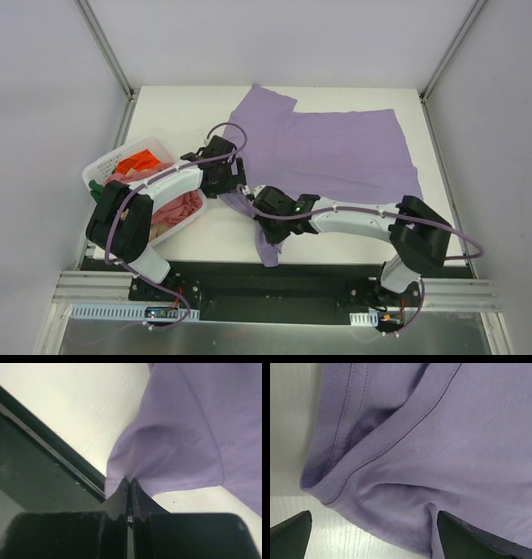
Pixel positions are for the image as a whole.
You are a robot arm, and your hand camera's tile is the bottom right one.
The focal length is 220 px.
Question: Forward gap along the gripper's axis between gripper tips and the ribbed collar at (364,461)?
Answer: 3.2 cm.

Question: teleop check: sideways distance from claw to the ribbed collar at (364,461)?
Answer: Left 0.5 cm.

